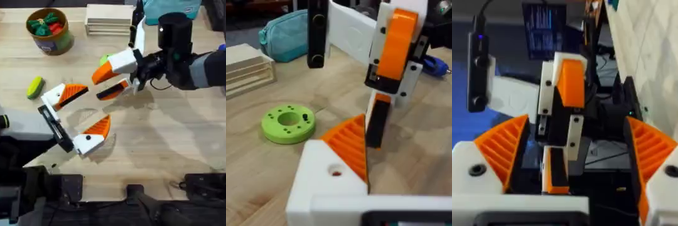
Assess if the teal pouch at (286, 34) is at a larger distance from the camera than the surface at (265, 148).
Answer:
yep
What is the true 3D distance from the teal pouch at (286, 34) to the blue screwdriver at (437, 66)? Answer in a sentence.
Answer:
The 3D distance between the teal pouch at (286, 34) and the blue screwdriver at (437, 66) comes to 39.8 cm.
Between the surface at (281, 79) and the surface at (238, 201), which is at greater depth? Answer in a sentence.
Answer:
When the surface at (281, 79) and the surface at (238, 201) are compared by camera distance, the farther is the surface at (281, 79).
Is the blue screwdriver at (437, 66) out past 100 cm from the camera?
Answer:
nope
